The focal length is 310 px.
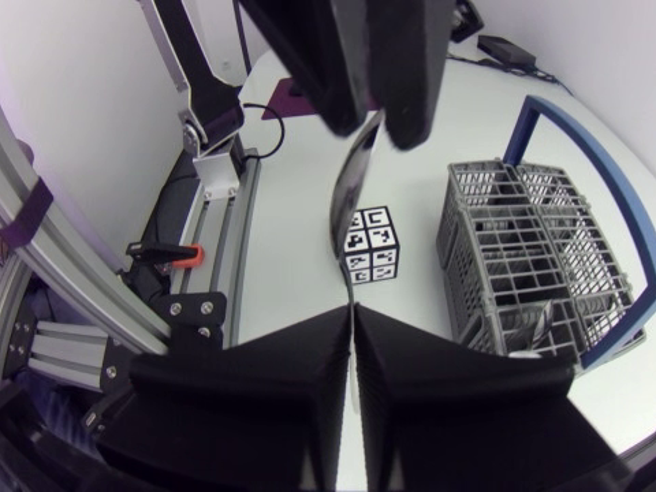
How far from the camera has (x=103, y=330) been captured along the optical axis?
17.5 cm

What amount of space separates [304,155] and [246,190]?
14.3cm

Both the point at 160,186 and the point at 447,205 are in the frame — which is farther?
the point at 160,186

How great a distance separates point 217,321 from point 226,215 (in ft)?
0.537

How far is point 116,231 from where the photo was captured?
1354 millimetres

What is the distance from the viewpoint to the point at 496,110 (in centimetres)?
58.9

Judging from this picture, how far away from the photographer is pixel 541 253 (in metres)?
0.216

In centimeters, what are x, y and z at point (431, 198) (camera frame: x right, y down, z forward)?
(14.9, -6.8, 42.9)

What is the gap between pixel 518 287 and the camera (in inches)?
8.27

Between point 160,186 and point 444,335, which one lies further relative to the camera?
point 160,186

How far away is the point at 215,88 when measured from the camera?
33.9 cm

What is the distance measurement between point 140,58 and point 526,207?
195.7cm

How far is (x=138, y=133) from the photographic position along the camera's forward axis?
1.446m

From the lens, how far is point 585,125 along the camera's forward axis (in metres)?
0.543

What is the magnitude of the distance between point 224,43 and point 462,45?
2.291m

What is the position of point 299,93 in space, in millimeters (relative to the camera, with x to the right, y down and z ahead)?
(-74, -367, 688)

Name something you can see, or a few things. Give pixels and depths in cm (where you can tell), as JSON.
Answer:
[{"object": "basket", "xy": [532, 260], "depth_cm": 21.6}, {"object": "thin silver utensil", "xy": [351, 185]}]
